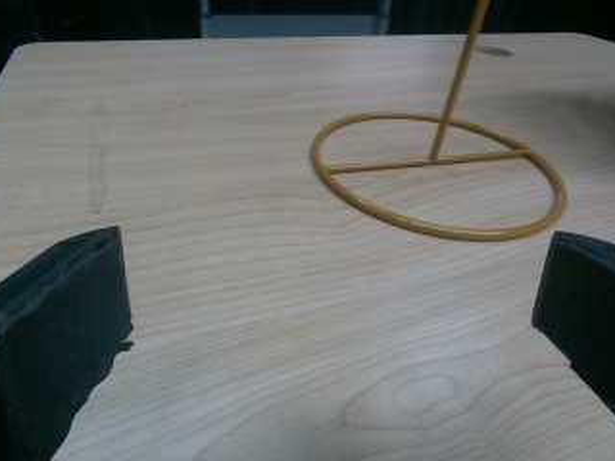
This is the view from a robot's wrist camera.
<question>Depth of point (131, 275) from the viewer? A rough figure will do.</question>
<answer>18 centimeters</answer>
<question>Guess how far point (500, 415) is from the lens. A rough figure will do.</question>
<answer>14 centimeters</answer>
<question>Of point (41, 404) and point (293, 417), is the latter farther from the camera?</question>
<answer>yes</answer>
<question>Check which of point (467, 116) and point (212, 398) is farther from the camera.</question>
<answer>point (467, 116)</answer>
<question>How far is point (156, 327) from where the picture was taken? A rough figure will do.</question>
<answer>16 centimeters</answer>
